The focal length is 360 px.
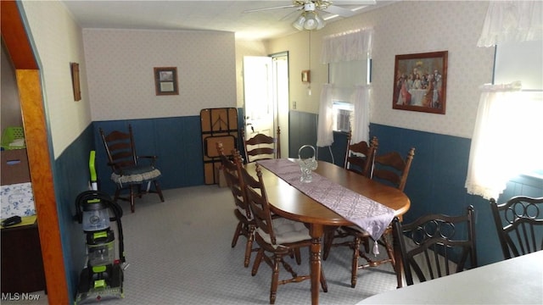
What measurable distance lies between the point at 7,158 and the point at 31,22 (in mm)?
1136

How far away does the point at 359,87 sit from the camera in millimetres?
3996

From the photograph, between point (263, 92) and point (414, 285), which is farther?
point (263, 92)

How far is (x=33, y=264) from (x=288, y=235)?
190cm

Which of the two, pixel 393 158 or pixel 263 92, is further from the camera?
pixel 263 92

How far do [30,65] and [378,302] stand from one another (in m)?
2.16

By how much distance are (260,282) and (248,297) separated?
0.72 feet

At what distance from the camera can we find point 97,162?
4.93 m

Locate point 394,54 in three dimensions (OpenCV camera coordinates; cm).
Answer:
(121, -97, 357)

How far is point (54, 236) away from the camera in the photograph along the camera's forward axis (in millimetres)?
2295

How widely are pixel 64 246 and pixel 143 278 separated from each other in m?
0.75

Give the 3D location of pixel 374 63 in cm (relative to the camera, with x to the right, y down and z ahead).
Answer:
(110, -95, 386)

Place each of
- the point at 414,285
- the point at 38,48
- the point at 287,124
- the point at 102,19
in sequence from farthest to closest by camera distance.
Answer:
the point at 287,124
the point at 102,19
the point at 38,48
the point at 414,285

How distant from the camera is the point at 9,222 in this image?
260cm

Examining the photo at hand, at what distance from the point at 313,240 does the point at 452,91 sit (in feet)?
5.74

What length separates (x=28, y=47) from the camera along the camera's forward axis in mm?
1943

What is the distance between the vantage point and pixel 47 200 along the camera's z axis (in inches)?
88.1

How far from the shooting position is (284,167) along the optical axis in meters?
3.40

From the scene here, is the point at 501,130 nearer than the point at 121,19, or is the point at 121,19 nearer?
the point at 501,130

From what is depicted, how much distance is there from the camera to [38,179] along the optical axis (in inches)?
86.6

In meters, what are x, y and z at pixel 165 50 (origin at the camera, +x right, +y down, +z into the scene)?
(-1.51, -1.45, 5.13)

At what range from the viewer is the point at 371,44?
12.6 ft

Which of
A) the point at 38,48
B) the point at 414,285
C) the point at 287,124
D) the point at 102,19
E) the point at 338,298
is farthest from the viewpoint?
the point at 287,124
